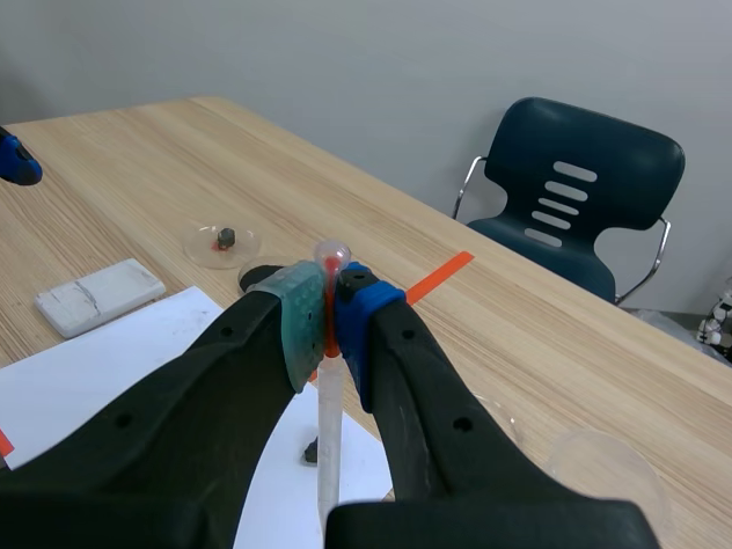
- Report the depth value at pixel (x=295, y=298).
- Approximately 10.6 cm.
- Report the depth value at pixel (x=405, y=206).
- Approximately 71.4 cm.
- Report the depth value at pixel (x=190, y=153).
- Approximately 73.1 cm.
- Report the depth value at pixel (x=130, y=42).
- Approximately 107.0 cm.
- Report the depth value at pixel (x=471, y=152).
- Approximately 127.8 cm.
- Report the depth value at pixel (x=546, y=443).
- Approximately 41.4 cm.
